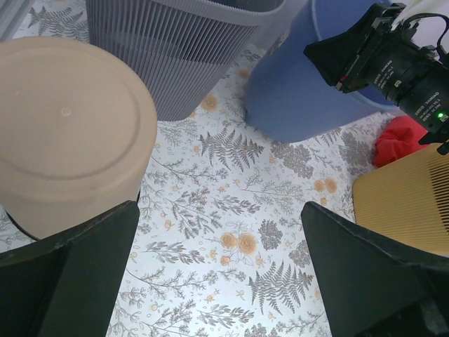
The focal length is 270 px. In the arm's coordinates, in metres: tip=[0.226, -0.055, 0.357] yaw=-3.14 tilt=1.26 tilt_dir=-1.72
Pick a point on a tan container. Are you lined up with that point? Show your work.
Tan container: pixel (78, 112)
Spot straight below the gripper: (134, 249)
Offset right in the image ≈ -0.089 m
Offset up in the image ≈ 0.095 m
Image right, in the arm's axes = (cos(yaw), sin(yaw)) = (cos(-3.14), sin(-3.14)) = (-1.000, -0.002)
Image up, in the arm's axes = (-sin(yaw), cos(yaw)) = (0.002, -1.000)
Move = offset right × image right + offset up × image up = -0.089 × (-1.000, -0.002) + 0.095 × (0.002, -1.000) = (0.089, -0.095) m
Goal = tip + move = (0.226, -0.055) + (0.089, -0.095) = (0.315, -0.150) m
Length of the move = √(0.089² + (-0.095)²) = 0.130 m
Lined up (within 0.02 m)? 0.130 ≥ 0.02, so no
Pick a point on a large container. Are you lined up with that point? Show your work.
Large container: pixel (179, 45)
Spot straight below the gripper: (134, 249)
Offset right in the image ≈ -0.001 m
Offset up in the image ≈ 0.230 m
Image right, in the arm's axes = (cos(yaw), sin(yaw)) = (cos(-3.14), sin(-3.14)) = (-1.000, -0.002)
Image up, in the arm's axes = (-sin(yaw), cos(yaw)) = (0.002, -1.000)
Move = offset right × image right + offset up × image up = -0.001 × (-1.000, -0.002) + 0.230 × (0.002, -1.000) = (0.001, -0.230) m
Goal = tip + move = (0.226, -0.055) + (0.001, -0.230) = (0.227, -0.285) m
Length of the move = √(0.001² + (-0.230)²) = 0.230 m
Lined up (within 0.02 m)? 0.230 ≥ 0.02, so no
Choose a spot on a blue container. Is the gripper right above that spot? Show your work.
Blue container: pixel (290, 103)
Spot straight below the gripper: (134, 249)
Offset right in the image ≈ 0.218 m
Offset up in the image ≈ 0.247 m
Image right, in the arm's axes = (cos(yaw), sin(yaw)) = (cos(-3.14), sin(-3.14)) = (-1.000, -0.002)
Image up, in the arm's axes = (-sin(yaw), cos(yaw)) = (0.002, -1.000)
Move = offset right × image right + offset up × image up = 0.218 × (-1.000, -0.002) + 0.247 × (0.002, -1.000) = (-0.218, -0.247) m
Goal = tip + move = (0.226, -0.055) + (-0.218, -0.247) = (0.008, -0.302) m
Length of the move = √((-0.218)² + (-0.247)²) = 0.329 m
Lined up (within 0.02 m)? 0.329 ≥ 0.02, so no
